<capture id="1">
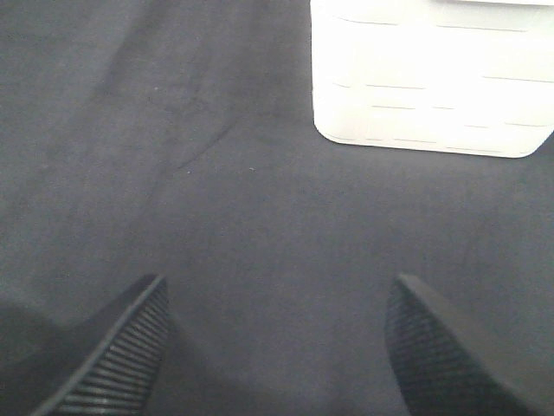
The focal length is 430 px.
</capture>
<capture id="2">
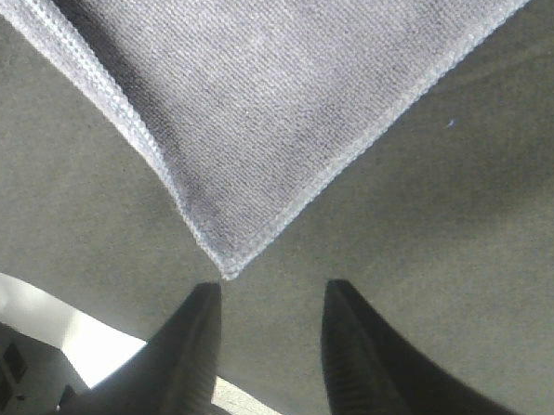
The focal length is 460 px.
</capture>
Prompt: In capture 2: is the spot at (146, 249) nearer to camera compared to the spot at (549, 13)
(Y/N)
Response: N

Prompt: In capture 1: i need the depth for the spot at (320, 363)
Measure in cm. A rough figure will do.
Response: ~30 centimetres

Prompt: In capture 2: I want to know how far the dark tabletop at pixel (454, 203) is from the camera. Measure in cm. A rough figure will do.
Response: ~18 centimetres

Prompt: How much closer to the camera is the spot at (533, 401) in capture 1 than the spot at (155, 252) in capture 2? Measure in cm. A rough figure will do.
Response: 12 centimetres

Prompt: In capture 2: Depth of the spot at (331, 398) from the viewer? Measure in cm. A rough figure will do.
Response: ~11 centimetres

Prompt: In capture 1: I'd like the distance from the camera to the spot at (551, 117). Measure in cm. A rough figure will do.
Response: ~35 centimetres

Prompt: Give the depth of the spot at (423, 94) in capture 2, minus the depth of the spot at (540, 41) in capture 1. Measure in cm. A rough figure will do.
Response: -13 centimetres

